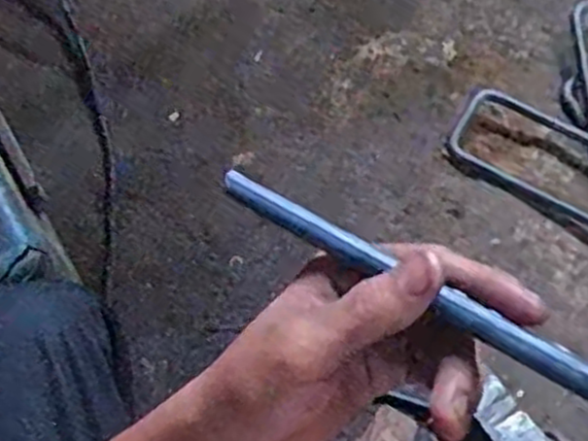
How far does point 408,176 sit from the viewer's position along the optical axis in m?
1.086

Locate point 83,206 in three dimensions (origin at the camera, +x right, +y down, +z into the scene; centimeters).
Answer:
(-28.1, -1.9, 101.1)

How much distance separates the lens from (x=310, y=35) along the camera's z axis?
1146 millimetres

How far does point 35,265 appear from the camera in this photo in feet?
2.031

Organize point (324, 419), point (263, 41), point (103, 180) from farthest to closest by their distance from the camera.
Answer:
1. point (263, 41)
2. point (103, 180)
3. point (324, 419)

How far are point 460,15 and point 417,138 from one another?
0.205m

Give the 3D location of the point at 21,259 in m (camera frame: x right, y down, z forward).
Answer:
(-0.222, 0.032, 0.612)

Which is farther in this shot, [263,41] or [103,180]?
[263,41]

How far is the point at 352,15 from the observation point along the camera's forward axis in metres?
1.163

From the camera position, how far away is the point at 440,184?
3.561 ft

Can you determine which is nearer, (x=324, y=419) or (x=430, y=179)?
(x=324, y=419)

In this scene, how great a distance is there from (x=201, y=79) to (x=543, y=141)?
1.569 feet

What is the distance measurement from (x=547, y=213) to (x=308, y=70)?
0.382 m

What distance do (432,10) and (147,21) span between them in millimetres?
414

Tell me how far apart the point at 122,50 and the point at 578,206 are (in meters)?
0.653

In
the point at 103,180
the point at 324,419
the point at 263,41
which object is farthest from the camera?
the point at 263,41

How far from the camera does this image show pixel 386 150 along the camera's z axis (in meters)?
1.100

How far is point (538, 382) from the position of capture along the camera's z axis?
982mm

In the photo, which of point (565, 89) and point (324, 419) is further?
point (565, 89)

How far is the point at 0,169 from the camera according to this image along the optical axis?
0.640m

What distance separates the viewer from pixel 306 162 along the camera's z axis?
1.086 m

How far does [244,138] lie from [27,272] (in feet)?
1.699

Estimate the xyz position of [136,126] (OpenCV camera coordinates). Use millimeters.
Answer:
(-217, -129, 1059)
